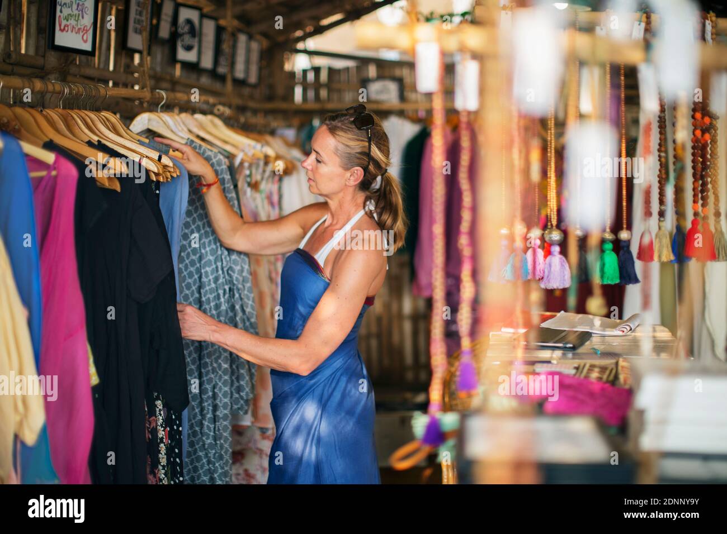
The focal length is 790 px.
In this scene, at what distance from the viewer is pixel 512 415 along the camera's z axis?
2275 mm

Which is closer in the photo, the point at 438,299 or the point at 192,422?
the point at 192,422

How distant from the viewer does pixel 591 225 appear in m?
3.68

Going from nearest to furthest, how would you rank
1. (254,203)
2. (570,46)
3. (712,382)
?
1. (712,382)
2. (570,46)
3. (254,203)

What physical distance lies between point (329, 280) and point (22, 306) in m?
0.91

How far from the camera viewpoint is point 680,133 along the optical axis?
330cm

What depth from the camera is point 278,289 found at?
11.8 ft

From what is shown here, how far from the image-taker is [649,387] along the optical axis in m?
2.31

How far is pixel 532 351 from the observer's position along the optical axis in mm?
2592

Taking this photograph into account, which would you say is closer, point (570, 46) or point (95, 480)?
point (95, 480)

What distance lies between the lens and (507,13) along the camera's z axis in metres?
2.80

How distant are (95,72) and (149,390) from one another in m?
1.15

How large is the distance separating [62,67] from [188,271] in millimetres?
775

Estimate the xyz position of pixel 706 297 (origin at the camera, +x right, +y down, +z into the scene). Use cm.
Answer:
(143, 13, 332)

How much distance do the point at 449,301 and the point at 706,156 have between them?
187 centimetres

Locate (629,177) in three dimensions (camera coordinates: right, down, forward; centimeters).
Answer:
(127, -43, 378)

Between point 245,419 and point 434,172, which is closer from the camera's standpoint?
point 245,419

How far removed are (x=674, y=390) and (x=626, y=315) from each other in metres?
1.37

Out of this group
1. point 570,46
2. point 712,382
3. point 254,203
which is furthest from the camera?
point 254,203

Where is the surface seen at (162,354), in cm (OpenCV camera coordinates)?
(-57, 25, 224)

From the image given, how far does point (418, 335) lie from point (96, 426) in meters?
3.42

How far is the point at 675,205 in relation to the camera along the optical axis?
3.17m

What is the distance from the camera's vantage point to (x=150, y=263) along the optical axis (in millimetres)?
2086
